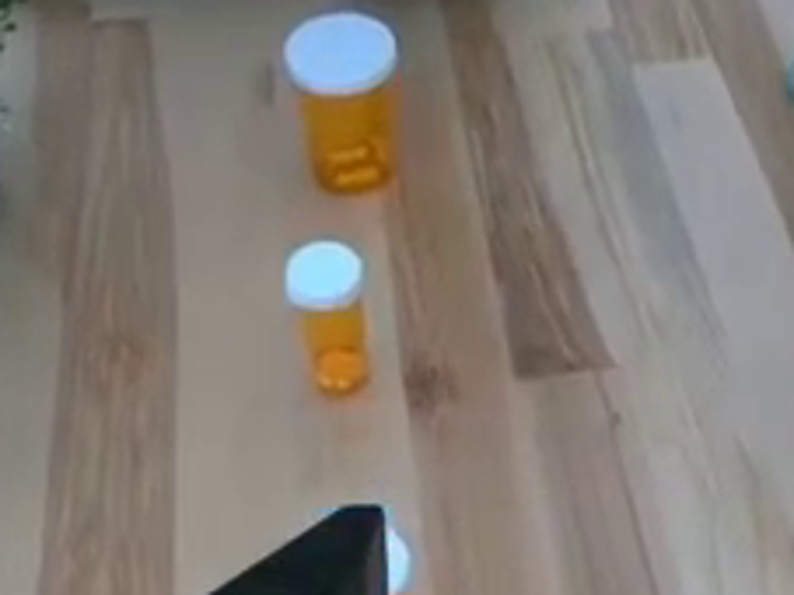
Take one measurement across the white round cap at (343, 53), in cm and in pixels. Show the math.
True size ≈ 4.4 cm
Edge pixels: (288, 63), (395, 45)
Size in pixels = sqrt((395 - 288)^2 + (63 - 45)^2) = 109 px
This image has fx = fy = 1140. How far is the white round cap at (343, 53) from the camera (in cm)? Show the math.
Distance = focal length * true size / size in pixels = 1140 * 4.4 / 109 = 46.0 cm
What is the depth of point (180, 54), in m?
0.566
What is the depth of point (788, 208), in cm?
51.1
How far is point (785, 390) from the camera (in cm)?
44.8
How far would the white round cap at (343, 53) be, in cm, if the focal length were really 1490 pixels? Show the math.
Distance = focal length * true size / size in pixels = 1490 * 4.4 / 109 = 60.1 cm
